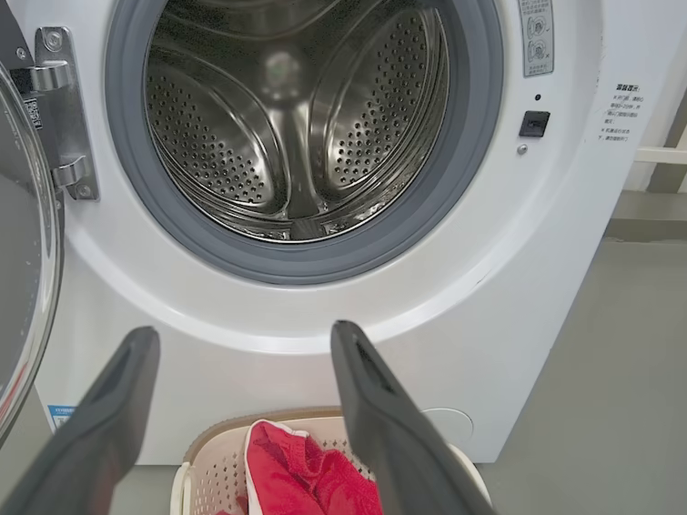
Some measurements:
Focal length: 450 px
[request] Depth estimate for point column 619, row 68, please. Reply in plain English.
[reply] 0.414 m, roughly.
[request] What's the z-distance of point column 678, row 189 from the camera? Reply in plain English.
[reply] Somewhere near 1.439 m.
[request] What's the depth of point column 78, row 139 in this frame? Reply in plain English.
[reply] Maybe 0.366 m.
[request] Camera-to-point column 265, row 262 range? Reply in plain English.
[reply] Estimated at 0.472 m.
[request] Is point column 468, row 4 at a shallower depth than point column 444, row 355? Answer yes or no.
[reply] Yes.
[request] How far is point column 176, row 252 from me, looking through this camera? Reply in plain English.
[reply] Close to 0.448 m.
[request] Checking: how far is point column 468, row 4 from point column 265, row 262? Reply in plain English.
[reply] 0.290 m or so.
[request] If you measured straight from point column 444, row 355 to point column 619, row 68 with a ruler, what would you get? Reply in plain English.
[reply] Roughly 0.318 m in a straight line.
